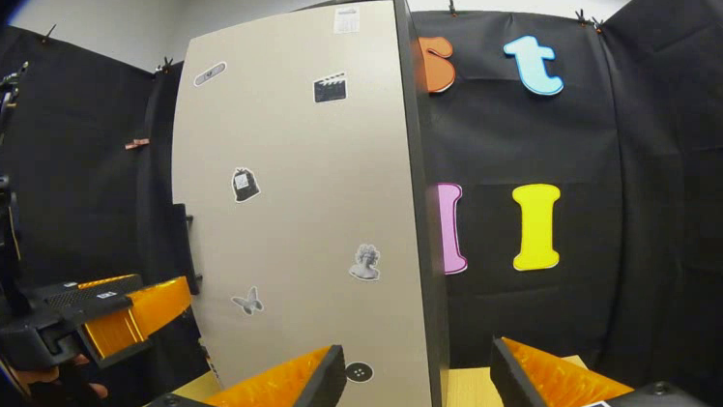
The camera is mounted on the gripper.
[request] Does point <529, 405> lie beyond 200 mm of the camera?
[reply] no
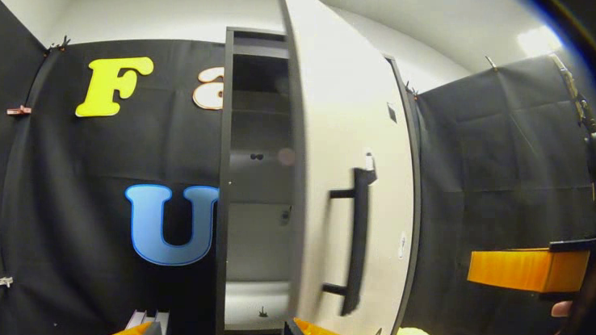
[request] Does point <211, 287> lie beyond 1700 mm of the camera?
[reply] no
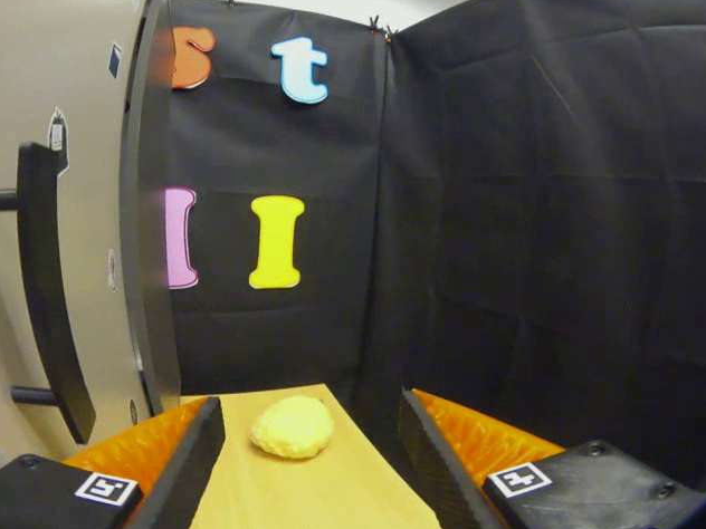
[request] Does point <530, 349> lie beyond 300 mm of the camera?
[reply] yes
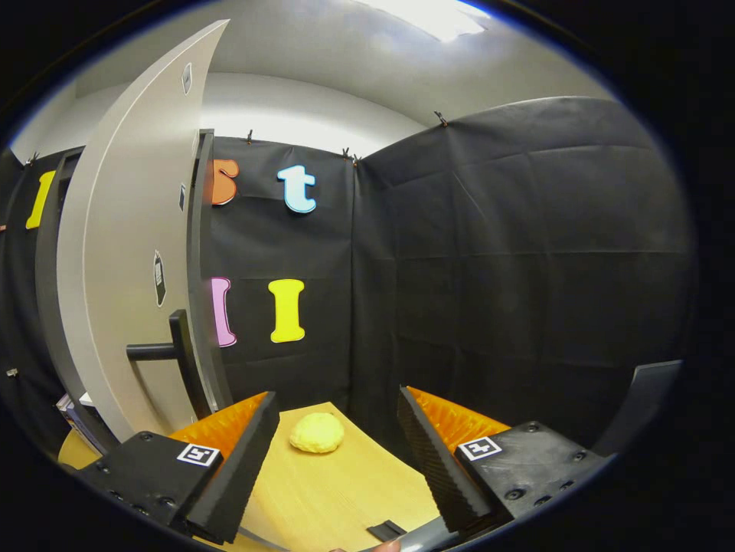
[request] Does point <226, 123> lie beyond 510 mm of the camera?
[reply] yes
